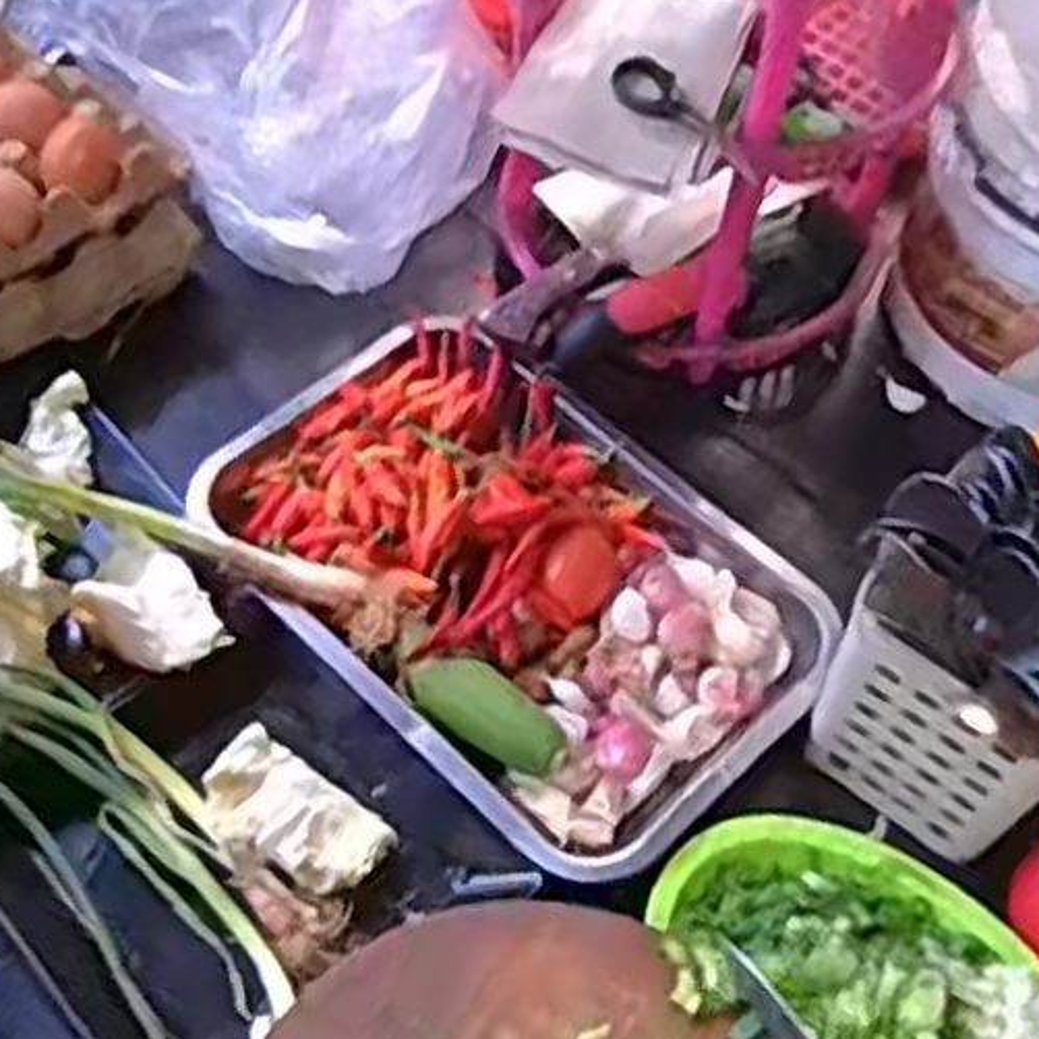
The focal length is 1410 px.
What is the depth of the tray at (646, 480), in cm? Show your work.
Endpoints: (321, 376), (733, 788)
Real span: about 29.0 cm
Span in the image = sqrt((733 - 321)^2 + (788 - 376)^2) = 583 px
Depth = focal length * real span / span in the image = 1410 * 29.0 / 583 = 70.1 cm
